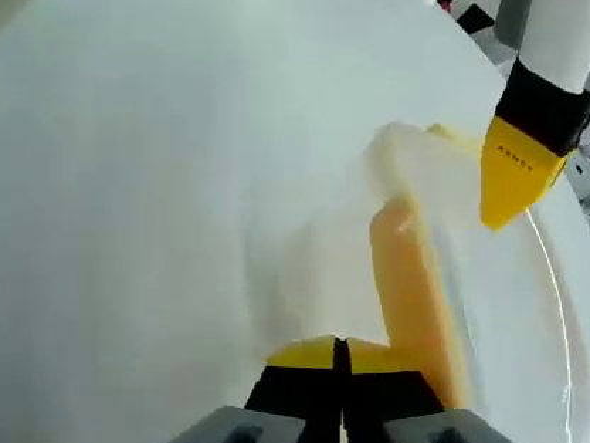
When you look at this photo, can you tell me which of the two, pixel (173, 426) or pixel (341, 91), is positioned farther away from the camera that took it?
Pixel (341, 91)

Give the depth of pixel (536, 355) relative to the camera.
0.197 m

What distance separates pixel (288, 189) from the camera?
0.175 m

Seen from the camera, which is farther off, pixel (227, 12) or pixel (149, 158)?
Pixel (227, 12)

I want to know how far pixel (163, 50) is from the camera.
0.185 m

